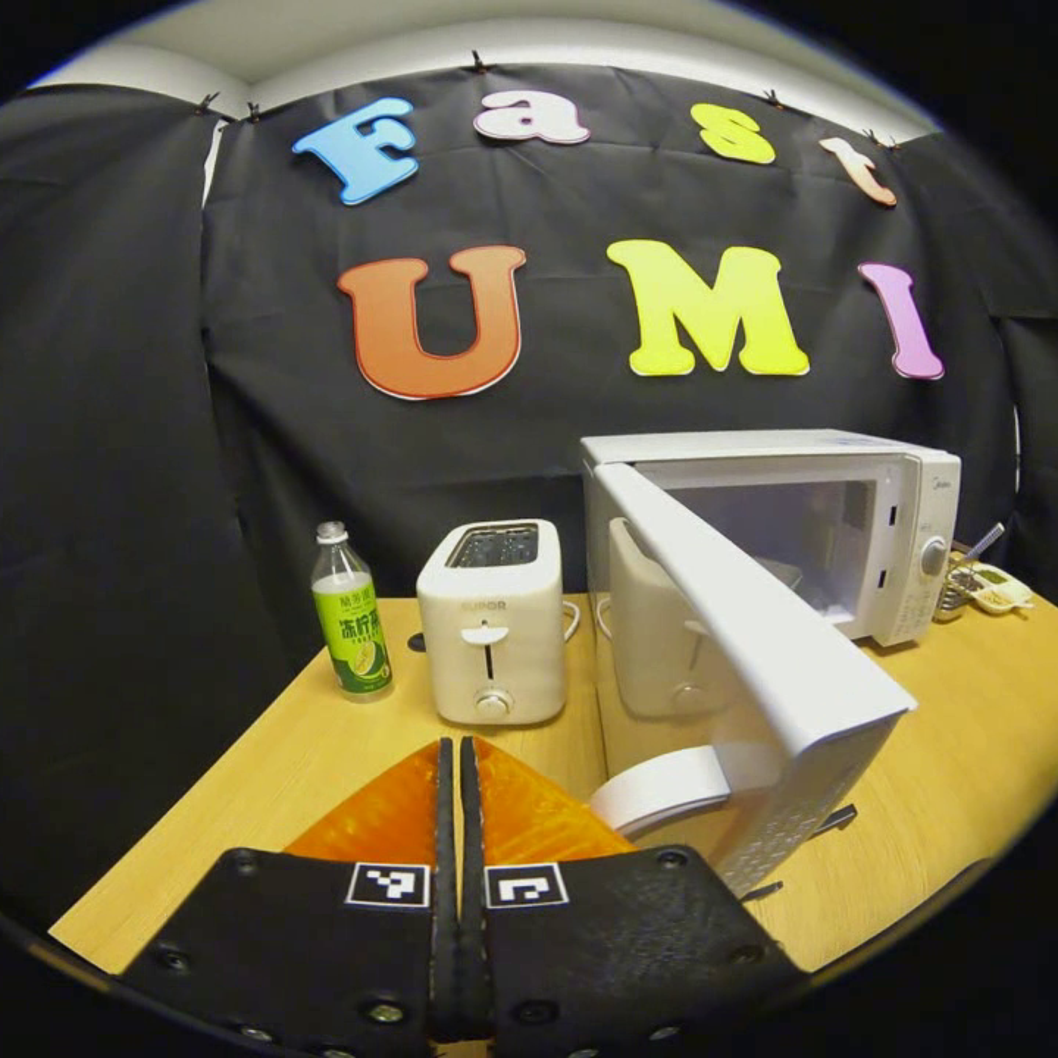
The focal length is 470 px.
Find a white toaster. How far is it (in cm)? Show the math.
Pixel: (490, 585)
Endpoints: (424, 635), (565, 613)
Span in pixels = √((565 − 424)² + (635 − 613)²) = 143 px
True span ≈ 11.4 cm
Distance = focal length × true span ÷ span in pixels = 470 × 11.4 ÷ 143 = 37.5 cm
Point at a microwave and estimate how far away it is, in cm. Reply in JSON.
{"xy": [750, 707], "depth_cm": 9.1}
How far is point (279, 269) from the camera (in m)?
0.636
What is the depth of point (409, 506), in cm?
71.5
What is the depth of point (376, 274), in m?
0.644
